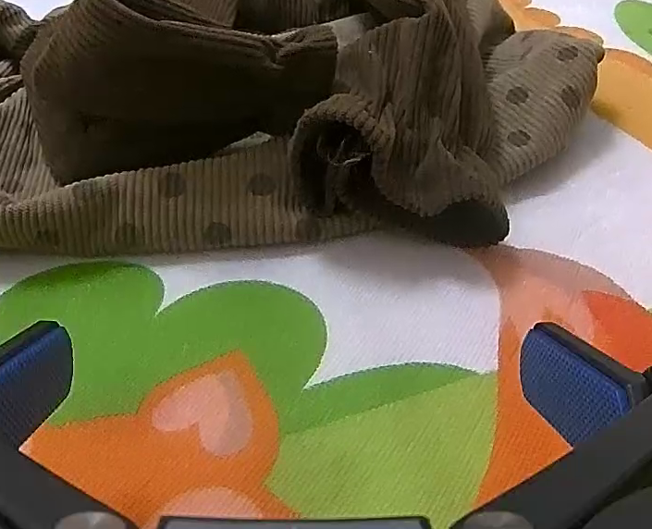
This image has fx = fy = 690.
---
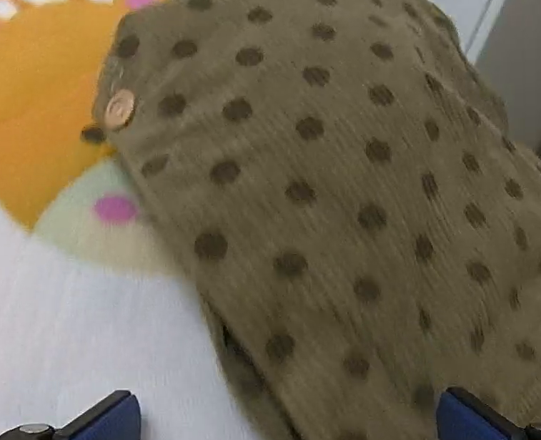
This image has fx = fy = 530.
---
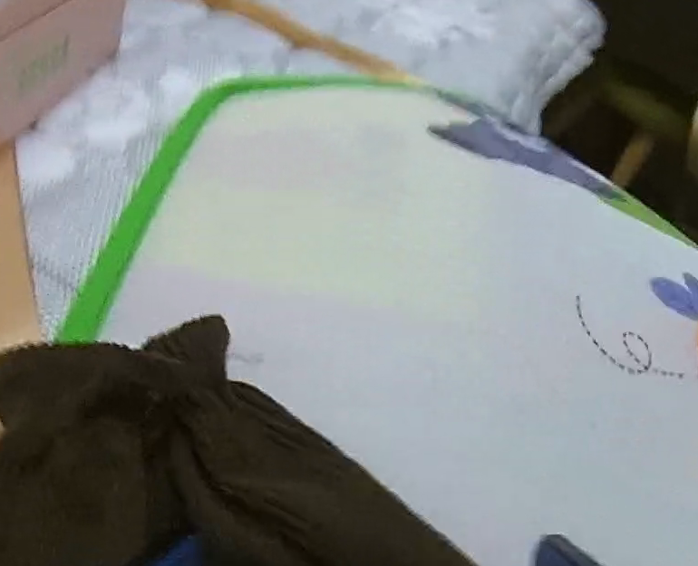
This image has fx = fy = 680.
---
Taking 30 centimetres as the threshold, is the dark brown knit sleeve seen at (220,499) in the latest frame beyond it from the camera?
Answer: No
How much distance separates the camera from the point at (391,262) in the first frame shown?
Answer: Roughly 24.1 centimetres from the viewpoint.
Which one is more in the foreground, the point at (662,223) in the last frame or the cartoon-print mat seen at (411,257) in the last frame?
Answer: The cartoon-print mat seen at (411,257) in the last frame, by the look of it.
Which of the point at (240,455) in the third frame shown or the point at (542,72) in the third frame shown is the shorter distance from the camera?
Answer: The point at (240,455) in the third frame shown, by the look of it.
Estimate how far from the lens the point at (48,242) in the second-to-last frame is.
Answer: It's roughly 20.2 centimetres from the lens.
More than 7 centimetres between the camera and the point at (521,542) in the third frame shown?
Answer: Yes
